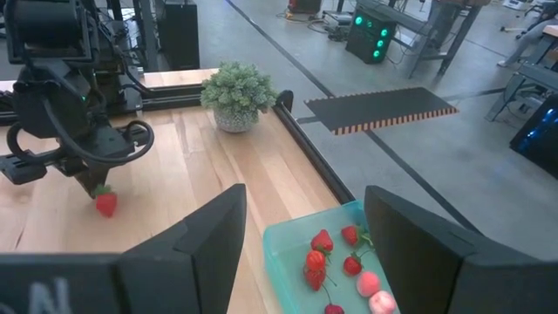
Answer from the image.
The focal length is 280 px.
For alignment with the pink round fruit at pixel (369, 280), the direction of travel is right.
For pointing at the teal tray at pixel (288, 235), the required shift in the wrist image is down.
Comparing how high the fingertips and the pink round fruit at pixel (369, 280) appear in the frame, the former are higher.
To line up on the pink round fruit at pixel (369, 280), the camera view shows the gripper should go down.
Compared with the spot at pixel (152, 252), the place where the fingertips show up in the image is higher.
